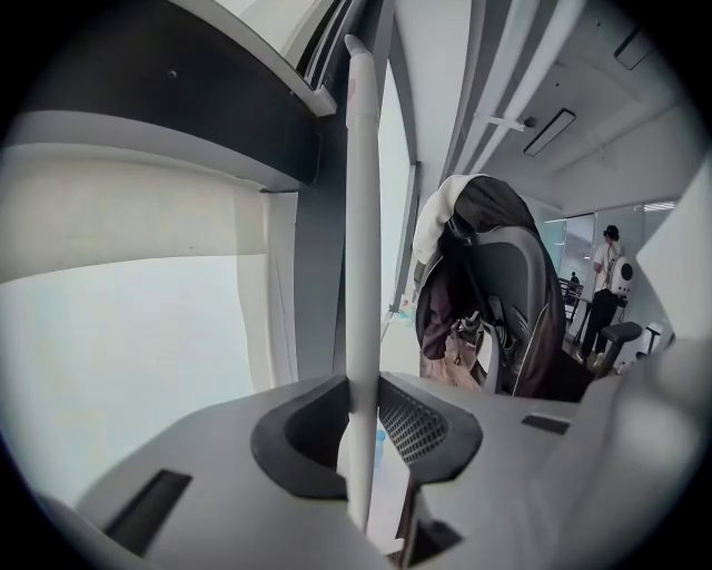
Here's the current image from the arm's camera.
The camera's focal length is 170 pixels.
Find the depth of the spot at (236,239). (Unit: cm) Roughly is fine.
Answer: Around 15 cm
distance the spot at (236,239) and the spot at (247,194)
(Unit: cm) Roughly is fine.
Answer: Around 5 cm
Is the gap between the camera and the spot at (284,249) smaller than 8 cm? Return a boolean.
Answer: False
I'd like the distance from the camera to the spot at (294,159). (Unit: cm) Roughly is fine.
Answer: Around 13 cm
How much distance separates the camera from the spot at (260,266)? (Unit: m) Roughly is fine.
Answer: Around 0.18 m
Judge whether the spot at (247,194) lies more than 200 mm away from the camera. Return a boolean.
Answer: False
